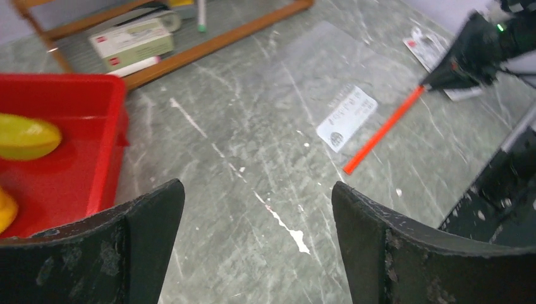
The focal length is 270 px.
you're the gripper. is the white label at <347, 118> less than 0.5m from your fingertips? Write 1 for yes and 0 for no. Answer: 1
